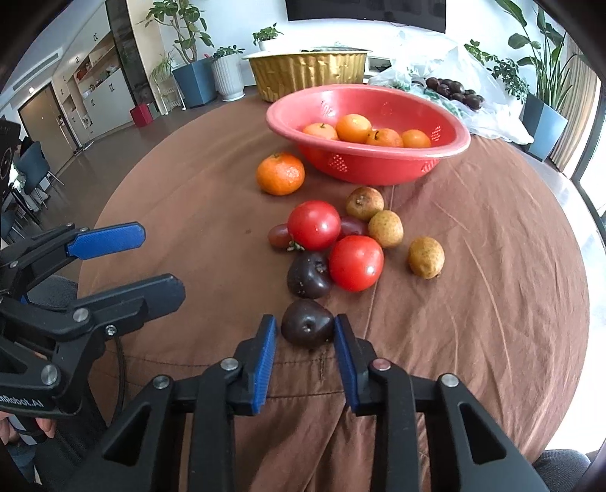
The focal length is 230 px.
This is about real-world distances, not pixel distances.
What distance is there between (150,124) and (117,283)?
3.006 metres

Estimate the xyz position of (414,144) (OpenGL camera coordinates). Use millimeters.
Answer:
(108, 116, -188)

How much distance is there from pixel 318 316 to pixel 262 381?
4.7 centimetres

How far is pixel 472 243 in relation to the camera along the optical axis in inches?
6.04

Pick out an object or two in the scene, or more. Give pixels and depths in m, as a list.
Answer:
- red basin (451, 150): 0.127 m

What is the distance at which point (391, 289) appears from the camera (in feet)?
0.457

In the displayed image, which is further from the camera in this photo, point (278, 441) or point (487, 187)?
point (487, 187)

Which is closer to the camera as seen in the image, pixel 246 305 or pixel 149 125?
pixel 246 305

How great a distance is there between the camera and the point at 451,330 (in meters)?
0.120

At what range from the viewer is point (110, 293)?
0.217ft

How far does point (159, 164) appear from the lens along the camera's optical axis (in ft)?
0.894

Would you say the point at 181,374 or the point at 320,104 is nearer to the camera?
the point at 181,374

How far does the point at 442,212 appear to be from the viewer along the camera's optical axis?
0.568 feet

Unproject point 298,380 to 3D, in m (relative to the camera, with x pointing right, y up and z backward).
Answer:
(-0.003, -0.063, -0.114)

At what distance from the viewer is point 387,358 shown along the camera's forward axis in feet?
0.381

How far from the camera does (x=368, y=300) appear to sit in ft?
0.448

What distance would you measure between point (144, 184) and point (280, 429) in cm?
31.4

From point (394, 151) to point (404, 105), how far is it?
0.539 ft
